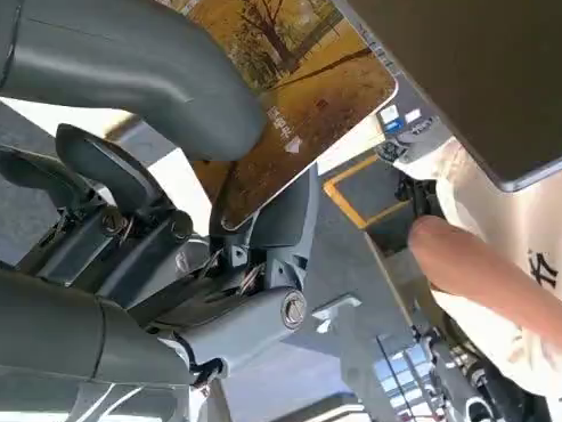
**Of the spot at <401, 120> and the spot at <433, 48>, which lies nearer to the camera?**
The spot at <433, 48>

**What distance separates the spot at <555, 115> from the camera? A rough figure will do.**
0.19 meters

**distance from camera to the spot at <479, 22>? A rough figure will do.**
0.24 meters

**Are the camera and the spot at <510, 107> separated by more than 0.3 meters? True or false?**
False

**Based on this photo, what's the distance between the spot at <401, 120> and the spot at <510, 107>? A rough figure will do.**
0.29 meters

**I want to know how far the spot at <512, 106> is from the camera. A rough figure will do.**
0.20 meters

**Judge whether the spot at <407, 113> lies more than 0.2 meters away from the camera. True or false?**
True

